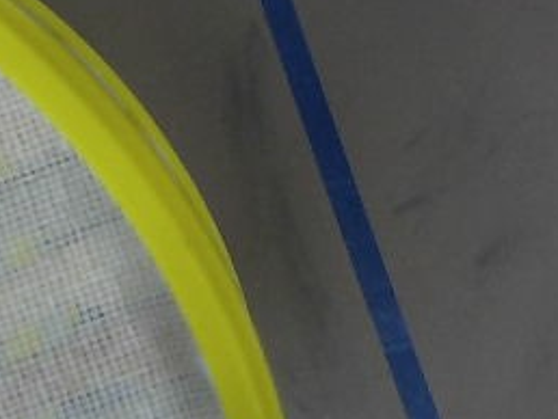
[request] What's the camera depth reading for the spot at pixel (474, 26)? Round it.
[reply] Roughly 33 cm.
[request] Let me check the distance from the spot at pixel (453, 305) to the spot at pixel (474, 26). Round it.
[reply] Just about 9 cm.
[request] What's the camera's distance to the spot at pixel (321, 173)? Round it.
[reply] About 33 cm from the camera.
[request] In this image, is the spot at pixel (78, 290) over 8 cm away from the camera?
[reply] yes
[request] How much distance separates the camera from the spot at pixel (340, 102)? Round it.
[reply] Somewhere near 33 cm.
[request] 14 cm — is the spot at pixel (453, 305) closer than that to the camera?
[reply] no
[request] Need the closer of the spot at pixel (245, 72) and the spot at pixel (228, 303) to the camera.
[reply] The spot at pixel (228, 303), it seems.
